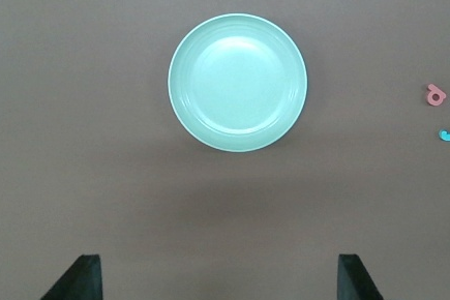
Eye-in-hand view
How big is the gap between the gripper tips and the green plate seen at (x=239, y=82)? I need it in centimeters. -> 43.8
